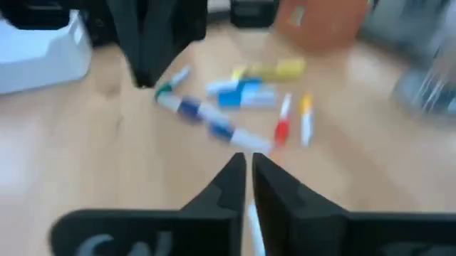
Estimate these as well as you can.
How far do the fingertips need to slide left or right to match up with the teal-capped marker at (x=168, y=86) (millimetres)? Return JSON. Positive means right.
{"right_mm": -106}
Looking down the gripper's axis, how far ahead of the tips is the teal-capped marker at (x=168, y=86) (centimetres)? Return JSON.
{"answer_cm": 28.1}
